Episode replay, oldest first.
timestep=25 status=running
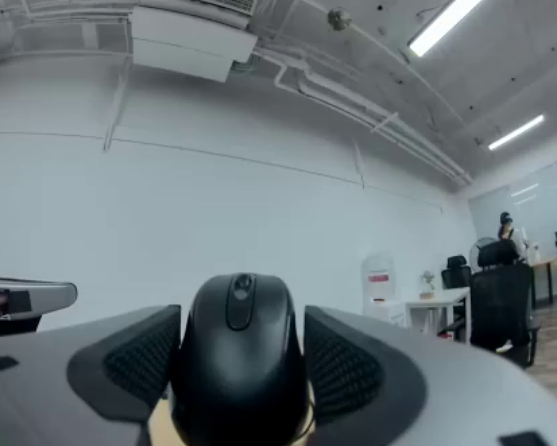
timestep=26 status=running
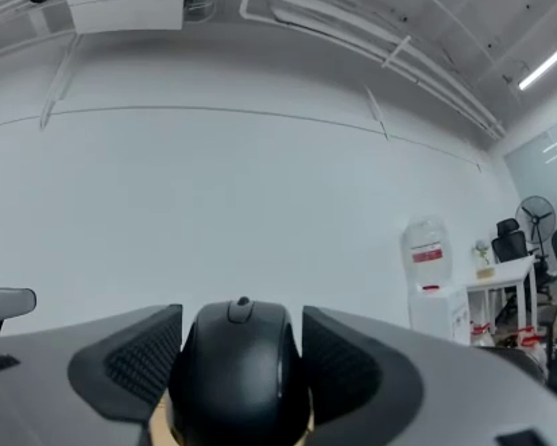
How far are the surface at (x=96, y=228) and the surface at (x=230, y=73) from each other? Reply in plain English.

I get 138 centimeters.

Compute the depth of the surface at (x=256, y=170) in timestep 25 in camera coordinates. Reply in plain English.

It's 171 centimeters away.

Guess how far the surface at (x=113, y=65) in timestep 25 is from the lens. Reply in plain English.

Estimated at 124 centimeters.

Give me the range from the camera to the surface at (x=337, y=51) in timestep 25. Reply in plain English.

210 centimeters or so.

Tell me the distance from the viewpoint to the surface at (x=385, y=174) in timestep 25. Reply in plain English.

Looks like 271 centimeters.

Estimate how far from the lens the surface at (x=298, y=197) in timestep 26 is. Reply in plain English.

It's roughly 114 centimeters from the lens.

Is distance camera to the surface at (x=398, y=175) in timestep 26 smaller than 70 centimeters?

no

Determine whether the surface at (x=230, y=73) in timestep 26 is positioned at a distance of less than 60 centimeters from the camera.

no

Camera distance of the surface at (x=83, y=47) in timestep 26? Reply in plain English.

Maybe 87 centimeters.

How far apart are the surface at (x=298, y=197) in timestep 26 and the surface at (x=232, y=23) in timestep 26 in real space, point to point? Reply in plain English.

I get 178 centimeters.

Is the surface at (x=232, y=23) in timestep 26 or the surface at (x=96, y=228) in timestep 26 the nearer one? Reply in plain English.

It's the surface at (x=96, y=228) in timestep 26.

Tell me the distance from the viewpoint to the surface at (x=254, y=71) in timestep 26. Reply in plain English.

It's roughly 136 centimeters from the lens.

